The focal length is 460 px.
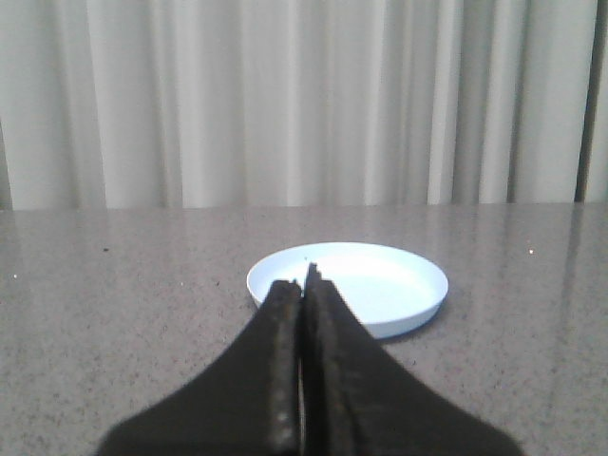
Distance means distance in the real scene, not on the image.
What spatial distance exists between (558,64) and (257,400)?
84.1cm

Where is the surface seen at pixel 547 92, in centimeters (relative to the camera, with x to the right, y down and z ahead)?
(39.6, -18.7, 76.7)

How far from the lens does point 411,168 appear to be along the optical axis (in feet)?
2.604

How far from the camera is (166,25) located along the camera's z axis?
2.389 feet

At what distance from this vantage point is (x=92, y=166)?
0.785m

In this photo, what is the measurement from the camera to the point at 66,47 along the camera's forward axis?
737 millimetres

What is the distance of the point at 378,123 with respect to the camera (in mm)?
758

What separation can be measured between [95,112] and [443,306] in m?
0.619

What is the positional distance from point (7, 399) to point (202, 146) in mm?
505

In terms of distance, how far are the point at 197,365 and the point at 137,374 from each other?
0.132 ft

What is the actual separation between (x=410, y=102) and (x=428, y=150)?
8.7cm

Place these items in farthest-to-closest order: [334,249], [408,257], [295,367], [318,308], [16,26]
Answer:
[16,26], [334,249], [408,257], [318,308], [295,367]

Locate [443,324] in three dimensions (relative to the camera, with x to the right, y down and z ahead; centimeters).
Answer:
(11.5, 9.8, 38.9)

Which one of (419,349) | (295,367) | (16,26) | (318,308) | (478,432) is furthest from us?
(16,26)

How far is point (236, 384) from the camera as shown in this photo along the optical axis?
7.1 cm

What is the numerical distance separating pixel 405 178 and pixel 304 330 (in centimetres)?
71.3

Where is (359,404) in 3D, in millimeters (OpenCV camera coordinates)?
(8, 28, 66)

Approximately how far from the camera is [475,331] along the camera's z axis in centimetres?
37.7

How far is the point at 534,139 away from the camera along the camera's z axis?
0.790m

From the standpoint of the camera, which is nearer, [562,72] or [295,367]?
[295,367]

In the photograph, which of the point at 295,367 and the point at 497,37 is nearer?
the point at 295,367

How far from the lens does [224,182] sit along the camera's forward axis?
78.3cm
